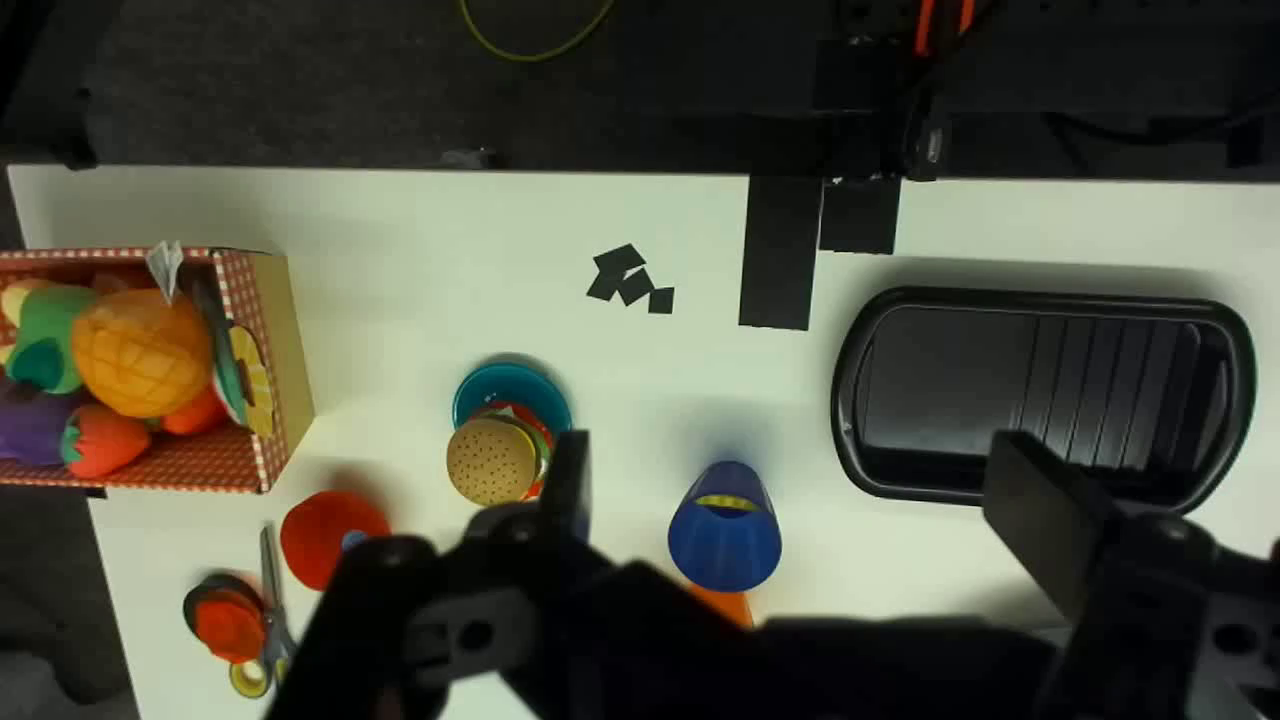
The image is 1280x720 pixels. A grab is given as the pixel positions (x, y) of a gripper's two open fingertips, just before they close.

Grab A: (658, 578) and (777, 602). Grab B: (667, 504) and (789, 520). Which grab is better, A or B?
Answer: B

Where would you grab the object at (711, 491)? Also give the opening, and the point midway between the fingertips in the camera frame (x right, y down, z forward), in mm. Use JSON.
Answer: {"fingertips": [[666, 513], [788, 535]], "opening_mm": 90, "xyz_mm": [61, 119, 539]}

